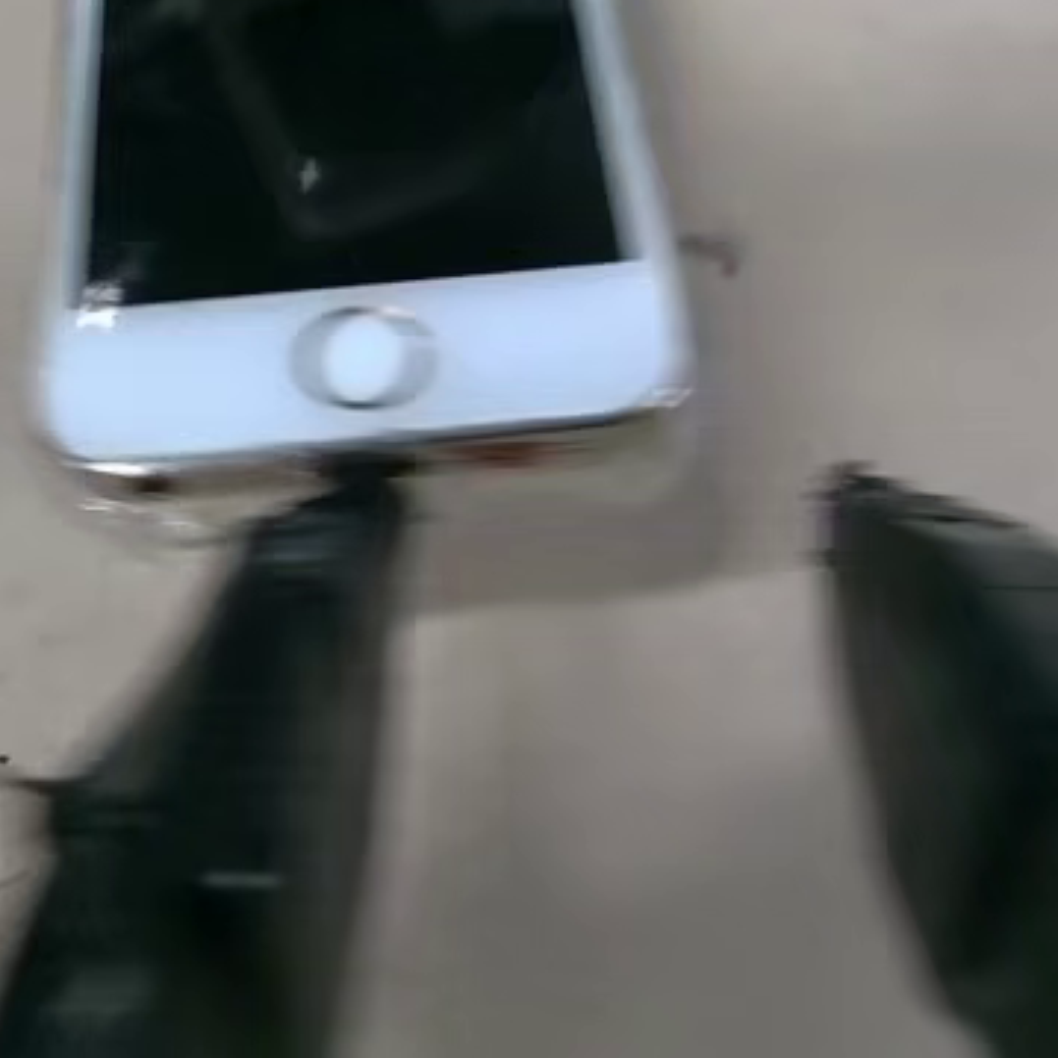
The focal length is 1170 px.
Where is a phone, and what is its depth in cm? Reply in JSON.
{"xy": [349, 299], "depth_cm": 11.3}
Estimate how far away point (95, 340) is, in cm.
11.4
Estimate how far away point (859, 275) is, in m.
0.139
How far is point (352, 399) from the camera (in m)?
0.110
